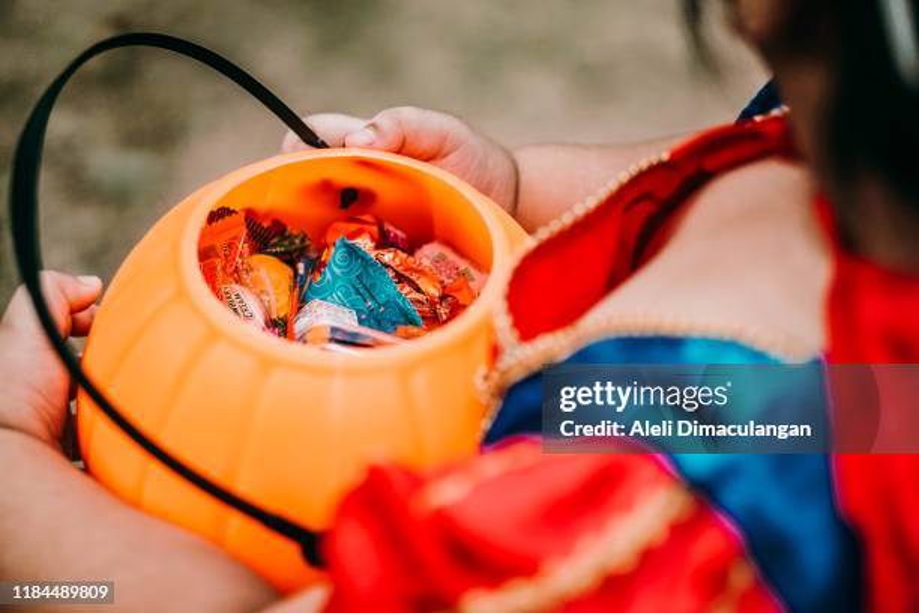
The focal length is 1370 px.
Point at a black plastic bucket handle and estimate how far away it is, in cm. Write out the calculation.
Pixel: (32, 253)
Endpoints: (86, 50), (307, 559)
Size in the image = sqrt((307 - 86)^2 + (559 - 50)^2) = 555 px
Real size: about 20.9 cm
Depth = focal length * real size / size in the image = 1370 * 20.9 / 555 = 51.6 cm
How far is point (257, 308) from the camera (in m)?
0.580
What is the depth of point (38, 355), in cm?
61.3
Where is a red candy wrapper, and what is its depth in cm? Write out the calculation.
Pixel: (224, 251)
Endpoints: (218, 296), (230, 209)
Size in the image = sqrt((230 - 218)^2 + (296 - 209)^2) = 88 px
Real size: about 3.8 cm
Depth = focal length * real size / size in the image = 1370 * 3.8 / 88 = 59.2 cm
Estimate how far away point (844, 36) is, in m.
0.404
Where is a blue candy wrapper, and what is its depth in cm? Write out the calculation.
Pixel: (362, 289)
Endpoints: (328, 263), (419, 325)
Size in the image = sqrt((419 - 328)^2 + (325 - 263)^2) = 110 px
Real size: about 4.8 cm
Depth = focal length * real size / size in the image = 1370 * 4.8 / 110 = 59.8 cm
